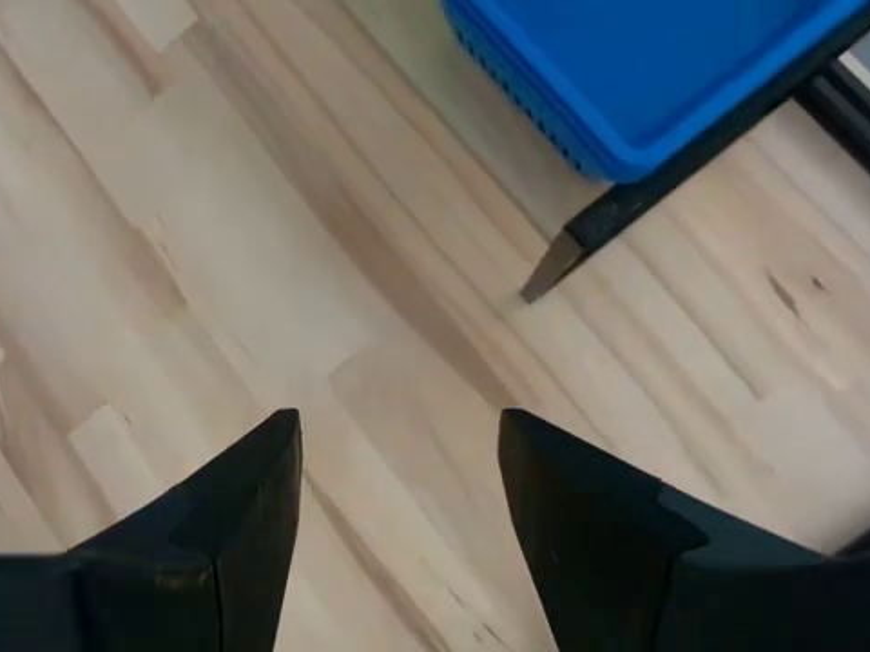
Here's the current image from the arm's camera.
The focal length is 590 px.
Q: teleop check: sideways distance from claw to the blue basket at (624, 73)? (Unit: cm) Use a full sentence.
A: Measured sideways from the fingers, the position of the blue basket at (624, 73) is 9.2cm right.
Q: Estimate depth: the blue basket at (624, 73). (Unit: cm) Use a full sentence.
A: The range from the camera to the blue basket at (624, 73) is 22.2cm.
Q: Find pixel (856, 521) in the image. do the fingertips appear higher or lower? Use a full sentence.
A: The fingertips are higher in the image.
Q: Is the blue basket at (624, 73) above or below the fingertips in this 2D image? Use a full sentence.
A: The blue basket at (624, 73) appears above the fingertips in the 2D image.
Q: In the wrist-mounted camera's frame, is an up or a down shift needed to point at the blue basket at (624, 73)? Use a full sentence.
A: To point straight at the blue basket at (624, 73), the robot's hand shifts in its camera picture up.
